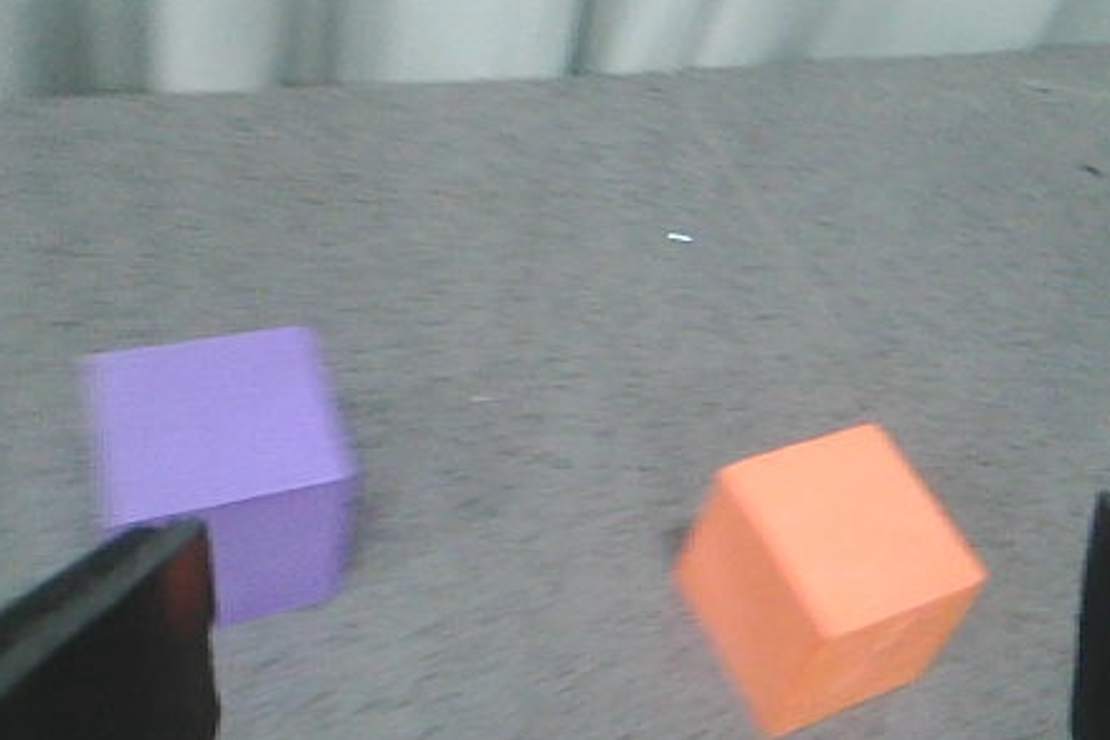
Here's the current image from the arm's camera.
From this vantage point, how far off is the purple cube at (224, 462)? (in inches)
Roughly 13.3 inches from the viewpoint.
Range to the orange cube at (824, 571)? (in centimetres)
About 35.3 centimetres.
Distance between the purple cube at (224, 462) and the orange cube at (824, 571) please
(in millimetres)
approx 169 millimetres
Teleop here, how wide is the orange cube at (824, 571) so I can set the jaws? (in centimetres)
Around 8.5 centimetres, I'd say.
